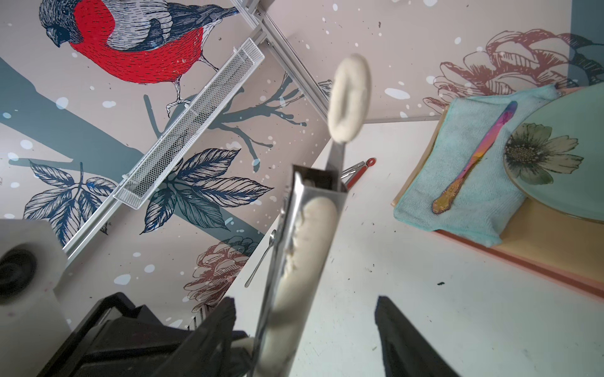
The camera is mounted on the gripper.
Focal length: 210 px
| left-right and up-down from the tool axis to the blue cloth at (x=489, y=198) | 263 millimetres to the right and 61 millimetres down |
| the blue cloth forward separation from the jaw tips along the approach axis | 201 millimetres |
